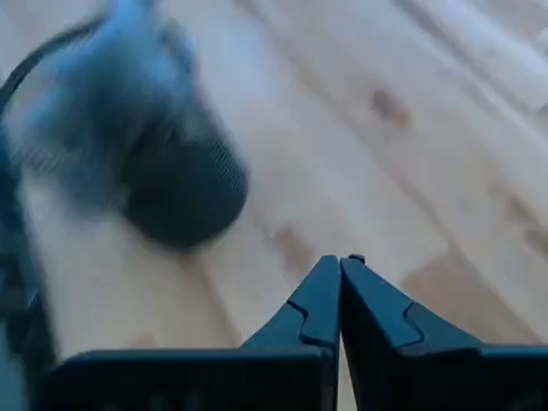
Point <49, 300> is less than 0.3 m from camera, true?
yes
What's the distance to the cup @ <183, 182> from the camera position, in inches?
~9.3 in
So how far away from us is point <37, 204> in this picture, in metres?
~0.271 m
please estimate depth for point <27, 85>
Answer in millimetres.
~333 mm
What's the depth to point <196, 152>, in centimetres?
~24.7 cm
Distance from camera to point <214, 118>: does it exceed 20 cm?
yes
